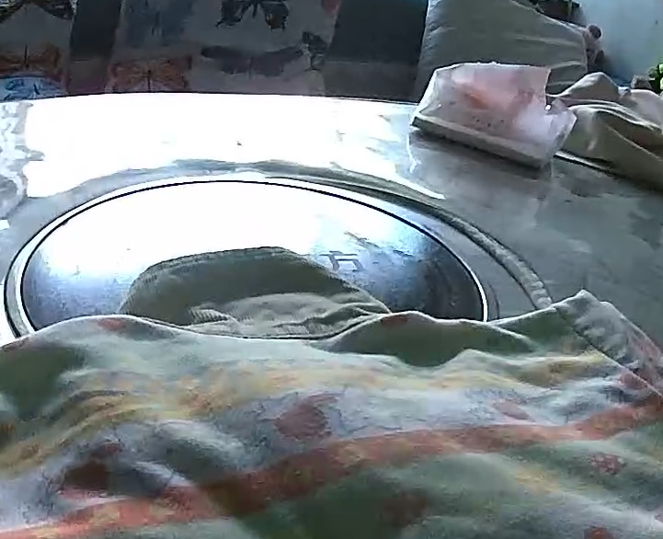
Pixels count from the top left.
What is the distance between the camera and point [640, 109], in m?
It's roughly 0.667 meters from the lens.
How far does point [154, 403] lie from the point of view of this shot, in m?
Depth: 0.199 meters.
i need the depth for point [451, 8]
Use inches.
Approximately 77.6 inches.
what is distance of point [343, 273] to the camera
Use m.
0.341 meters.
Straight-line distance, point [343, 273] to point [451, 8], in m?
About 1.850 meters, straight-line.
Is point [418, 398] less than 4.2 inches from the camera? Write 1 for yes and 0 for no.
0
